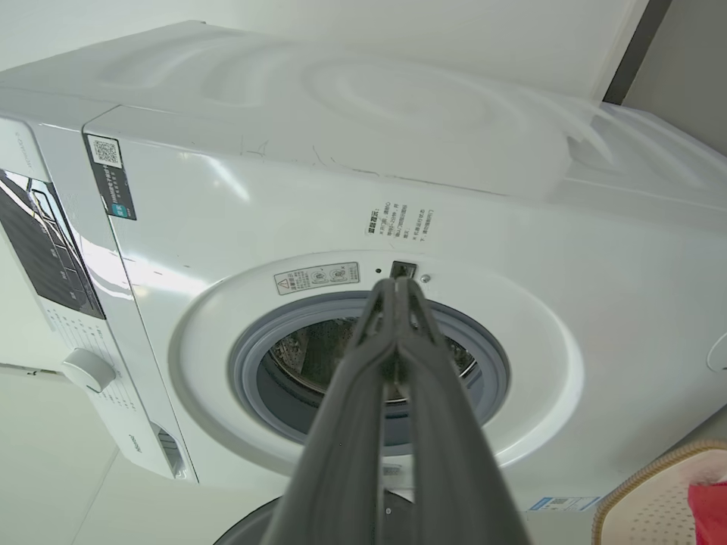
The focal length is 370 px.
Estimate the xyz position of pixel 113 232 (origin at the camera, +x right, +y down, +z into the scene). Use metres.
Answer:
(-0.202, -0.033, 0.314)

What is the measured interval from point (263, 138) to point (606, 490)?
0.77 metres

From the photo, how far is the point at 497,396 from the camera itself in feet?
1.51

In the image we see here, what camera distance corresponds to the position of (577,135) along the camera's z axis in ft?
1.48

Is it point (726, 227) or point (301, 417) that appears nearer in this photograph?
point (726, 227)

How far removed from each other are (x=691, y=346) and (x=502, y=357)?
0.20 meters

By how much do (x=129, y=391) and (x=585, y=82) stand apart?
3.181 feet

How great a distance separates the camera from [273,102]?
0.36 m

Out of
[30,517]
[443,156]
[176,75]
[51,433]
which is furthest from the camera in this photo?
[51,433]

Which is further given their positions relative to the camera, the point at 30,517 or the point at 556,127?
the point at 30,517

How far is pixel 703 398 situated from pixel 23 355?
5.922ft

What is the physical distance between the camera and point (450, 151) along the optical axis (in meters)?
0.32

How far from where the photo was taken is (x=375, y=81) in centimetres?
50.2

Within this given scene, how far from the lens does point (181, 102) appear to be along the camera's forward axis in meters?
0.32

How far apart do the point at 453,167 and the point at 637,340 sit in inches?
10.53

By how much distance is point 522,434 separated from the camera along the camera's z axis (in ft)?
1.73

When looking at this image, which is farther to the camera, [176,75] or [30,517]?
[30,517]

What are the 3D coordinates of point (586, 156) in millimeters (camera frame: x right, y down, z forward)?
(241, -126, 384)

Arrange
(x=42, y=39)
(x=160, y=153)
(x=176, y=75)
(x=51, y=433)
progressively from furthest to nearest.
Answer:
(x=51, y=433), (x=42, y=39), (x=176, y=75), (x=160, y=153)

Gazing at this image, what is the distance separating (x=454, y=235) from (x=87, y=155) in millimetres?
273

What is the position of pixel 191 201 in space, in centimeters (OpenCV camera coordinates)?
(-12.9, -5.4, 28.9)

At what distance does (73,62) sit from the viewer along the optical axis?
35.1 centimetres

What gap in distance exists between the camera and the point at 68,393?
1.27m
